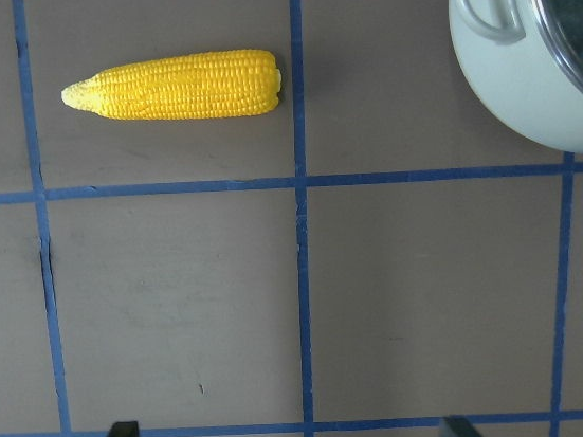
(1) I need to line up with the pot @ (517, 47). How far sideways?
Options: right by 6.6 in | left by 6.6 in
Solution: right by 6.6 in
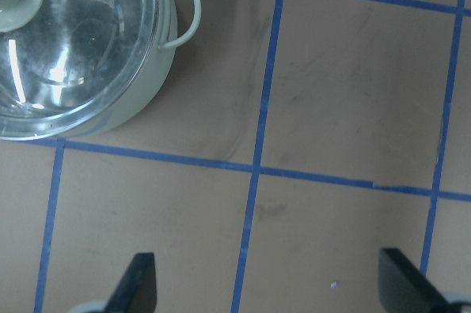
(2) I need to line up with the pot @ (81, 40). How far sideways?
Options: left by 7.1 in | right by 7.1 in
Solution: left by 7.1 in
